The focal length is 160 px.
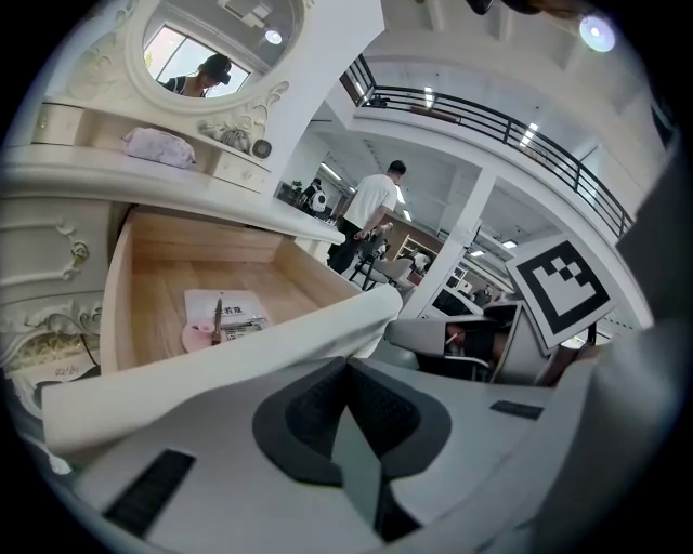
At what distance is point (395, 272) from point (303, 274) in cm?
152.6

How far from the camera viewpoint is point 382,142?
2.245 metres

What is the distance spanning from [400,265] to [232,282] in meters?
1.653

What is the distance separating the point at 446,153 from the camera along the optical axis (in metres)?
1.655

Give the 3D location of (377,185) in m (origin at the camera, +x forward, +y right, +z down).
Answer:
(1.504, 0.339, -0.893)

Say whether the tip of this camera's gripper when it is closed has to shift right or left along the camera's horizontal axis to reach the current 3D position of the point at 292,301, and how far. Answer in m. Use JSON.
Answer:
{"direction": "left", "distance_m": 0.101}

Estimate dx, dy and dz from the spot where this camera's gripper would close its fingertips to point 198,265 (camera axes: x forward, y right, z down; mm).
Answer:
(115, -256, -68)

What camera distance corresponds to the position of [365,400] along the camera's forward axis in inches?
3.13

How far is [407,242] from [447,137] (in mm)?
3335

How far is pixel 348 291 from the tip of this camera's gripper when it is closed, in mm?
189

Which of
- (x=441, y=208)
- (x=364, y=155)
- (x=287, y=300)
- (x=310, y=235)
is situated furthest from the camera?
(x=441, y=208)

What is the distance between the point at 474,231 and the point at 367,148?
2737 millimetres

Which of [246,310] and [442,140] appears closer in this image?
[246,310]

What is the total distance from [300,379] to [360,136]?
3.415 metres

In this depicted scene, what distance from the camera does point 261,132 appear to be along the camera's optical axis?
416 millimetres

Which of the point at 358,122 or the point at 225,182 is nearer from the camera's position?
the point at 225,182

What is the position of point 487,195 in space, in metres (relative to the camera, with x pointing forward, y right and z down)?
(1.481, 1.749, -0.960)

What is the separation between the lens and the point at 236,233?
272 mm

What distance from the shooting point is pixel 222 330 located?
15.4cm

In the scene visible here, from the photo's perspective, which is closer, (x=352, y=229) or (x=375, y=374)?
(x=375, y=374)

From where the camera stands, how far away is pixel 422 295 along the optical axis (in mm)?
1938

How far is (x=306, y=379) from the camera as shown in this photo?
2.97 inches

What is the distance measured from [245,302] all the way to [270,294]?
0.057 metres

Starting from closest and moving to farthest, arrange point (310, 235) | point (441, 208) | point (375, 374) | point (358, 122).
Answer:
point (375, 374) < point (310, 235) < point (358, 122) < point (441, 208)

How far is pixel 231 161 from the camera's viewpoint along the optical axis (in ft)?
1.110

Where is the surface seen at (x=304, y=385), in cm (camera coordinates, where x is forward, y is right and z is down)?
(6.9, -1.9, 5.5)

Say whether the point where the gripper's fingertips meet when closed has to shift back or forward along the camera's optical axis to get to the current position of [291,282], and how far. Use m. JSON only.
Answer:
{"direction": "forward", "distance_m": 0.238}
